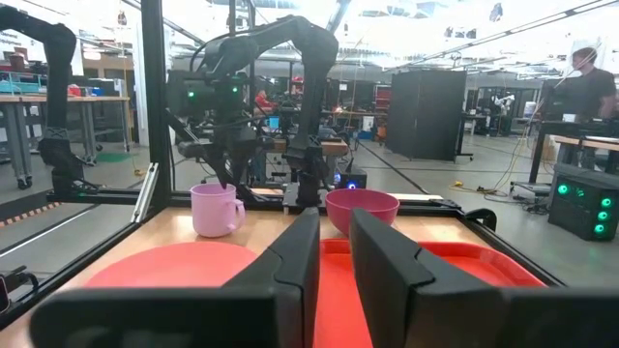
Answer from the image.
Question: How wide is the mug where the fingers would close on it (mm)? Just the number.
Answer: 104

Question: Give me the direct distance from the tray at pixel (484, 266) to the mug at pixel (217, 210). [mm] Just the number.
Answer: 502

